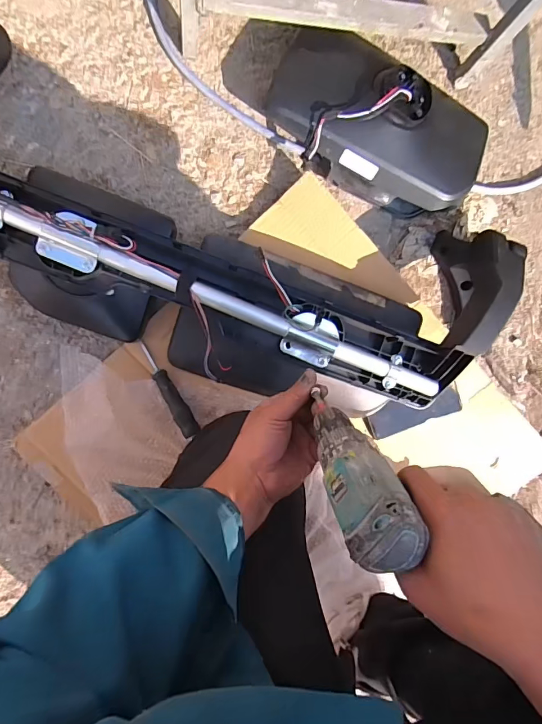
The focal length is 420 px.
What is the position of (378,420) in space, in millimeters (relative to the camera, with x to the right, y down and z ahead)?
(184, 101, 724)

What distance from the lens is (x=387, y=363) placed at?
0.592 meters

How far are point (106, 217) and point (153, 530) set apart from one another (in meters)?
0.404

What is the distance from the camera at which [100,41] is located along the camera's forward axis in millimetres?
663

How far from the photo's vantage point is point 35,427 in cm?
61.6

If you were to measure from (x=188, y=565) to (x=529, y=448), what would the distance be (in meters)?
0.652

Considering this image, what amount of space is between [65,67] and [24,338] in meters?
0.423

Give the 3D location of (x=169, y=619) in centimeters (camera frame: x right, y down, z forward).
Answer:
(-8.0, 20.3, 33.4)

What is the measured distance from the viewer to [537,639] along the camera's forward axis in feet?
0.818

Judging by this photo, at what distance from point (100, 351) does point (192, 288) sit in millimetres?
216

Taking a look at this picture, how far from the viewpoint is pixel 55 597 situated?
1.049 ft

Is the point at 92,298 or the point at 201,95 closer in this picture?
the point at 92,298

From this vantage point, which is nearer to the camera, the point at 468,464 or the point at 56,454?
the point at 56,454

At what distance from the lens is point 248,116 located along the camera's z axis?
698mm

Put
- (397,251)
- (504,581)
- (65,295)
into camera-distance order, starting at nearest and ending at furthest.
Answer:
(504,581) → (65,295) → (397,251)

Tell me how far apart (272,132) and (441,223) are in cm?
33.3

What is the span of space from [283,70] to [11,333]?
0.568 metres

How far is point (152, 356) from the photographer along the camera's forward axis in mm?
655

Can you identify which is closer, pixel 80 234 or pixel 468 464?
pixel 80 234

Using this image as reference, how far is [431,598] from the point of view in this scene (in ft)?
0.959

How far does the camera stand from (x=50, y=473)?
62.9cm

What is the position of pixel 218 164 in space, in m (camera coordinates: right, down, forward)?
(-0.086, -0.324, 0.693)

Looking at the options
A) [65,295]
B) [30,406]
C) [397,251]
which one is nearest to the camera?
[65,295]
